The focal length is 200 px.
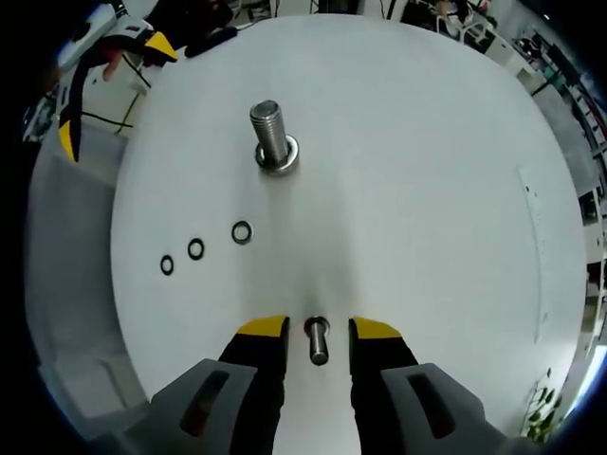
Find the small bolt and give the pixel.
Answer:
(316,339)

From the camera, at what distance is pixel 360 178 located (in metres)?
0.163

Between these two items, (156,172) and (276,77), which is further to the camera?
(276,77)

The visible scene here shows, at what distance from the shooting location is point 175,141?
6.89 inches

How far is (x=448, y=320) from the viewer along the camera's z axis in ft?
0.459

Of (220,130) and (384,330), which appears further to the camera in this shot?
(220,130)

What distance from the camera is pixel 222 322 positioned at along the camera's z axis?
0.143 metres

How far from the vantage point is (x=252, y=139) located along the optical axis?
0.563 feet

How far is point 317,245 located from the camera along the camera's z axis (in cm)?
15.4

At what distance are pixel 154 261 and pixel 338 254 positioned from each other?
0.570 ft

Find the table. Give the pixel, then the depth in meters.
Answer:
(426,190), 0.161 meters

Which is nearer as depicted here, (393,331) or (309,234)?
(393,331)

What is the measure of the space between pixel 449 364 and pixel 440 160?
0.208 meters

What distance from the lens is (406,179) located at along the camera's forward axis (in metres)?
0.163

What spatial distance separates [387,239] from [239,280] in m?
0.122

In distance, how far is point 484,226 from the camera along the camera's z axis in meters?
0.155

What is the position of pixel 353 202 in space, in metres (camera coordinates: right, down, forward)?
(0.035, -0.024, 0.159)

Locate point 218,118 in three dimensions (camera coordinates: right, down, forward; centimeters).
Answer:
(-10.1, -12.6, 17.9)

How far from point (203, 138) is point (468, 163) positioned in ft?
0.960

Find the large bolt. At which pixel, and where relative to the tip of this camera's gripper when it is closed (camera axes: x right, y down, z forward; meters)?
[270, 133], offset (-0.029, -0.124, -0.012)
